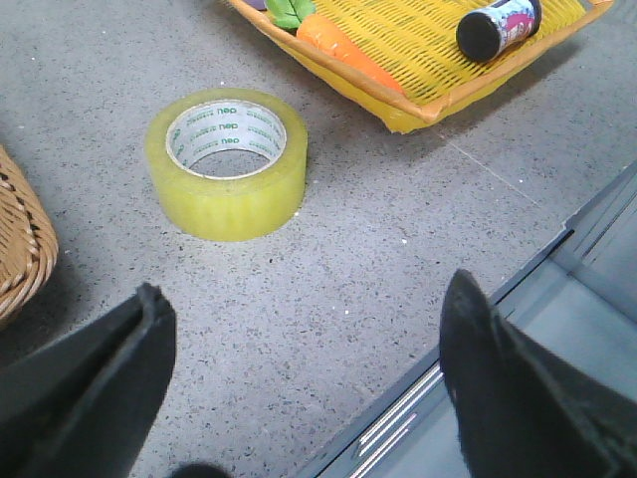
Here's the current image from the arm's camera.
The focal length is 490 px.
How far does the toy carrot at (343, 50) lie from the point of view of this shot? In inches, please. approx. 16.9 in
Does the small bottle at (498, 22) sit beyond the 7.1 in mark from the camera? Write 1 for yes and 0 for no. 1
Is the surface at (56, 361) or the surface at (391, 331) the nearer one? the surface at (56, 361)
